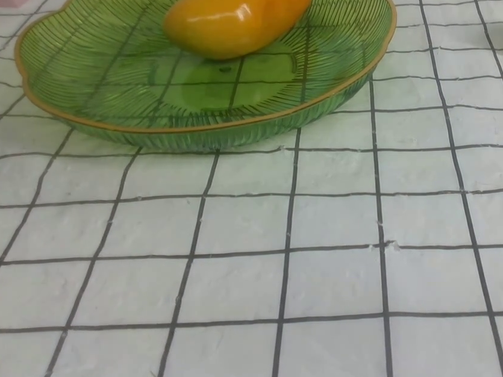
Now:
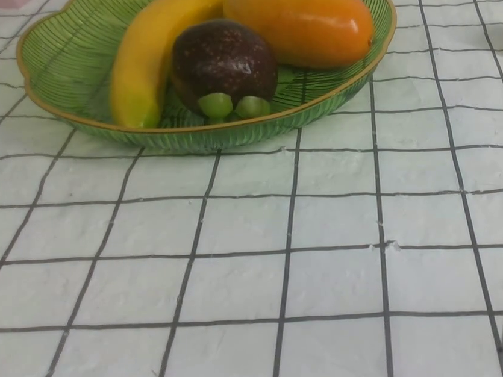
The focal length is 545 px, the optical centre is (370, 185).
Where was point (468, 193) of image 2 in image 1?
[469, 192]
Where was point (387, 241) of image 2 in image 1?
[386, 241]
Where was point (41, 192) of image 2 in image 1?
[39, 191]
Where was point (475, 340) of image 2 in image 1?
[475, 341]
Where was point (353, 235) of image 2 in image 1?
[353, 235]
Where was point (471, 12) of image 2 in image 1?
[472, 11]
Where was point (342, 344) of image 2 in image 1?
[341, 345]
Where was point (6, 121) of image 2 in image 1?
[4, 120]
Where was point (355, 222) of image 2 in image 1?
[354, 222]
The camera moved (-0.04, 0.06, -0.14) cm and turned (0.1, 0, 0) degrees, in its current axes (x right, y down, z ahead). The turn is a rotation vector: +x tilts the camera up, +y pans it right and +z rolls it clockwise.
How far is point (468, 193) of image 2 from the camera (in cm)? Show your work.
Same point in image 1: (469, 192)
Lens distortion: small
Corrected for the turn = (469, 192) rotated by (-0.1, 0, 0) degrees = (469, 193)
Disparity in x = 469 − 468 = 1 px, too small to triangulate
Depth ≈ 30.5 cm
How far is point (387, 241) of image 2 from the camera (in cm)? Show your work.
Same point in image 1: (386, 241)
Lens distortion: small
Corrected for the turn = (386, 241) rotated by (-0.1, 0, 0) degrees = (386, 242)
Disparity in x = 386 − 387 = -1 px, too small to triangulate
Depth ≈ 28.2 cm
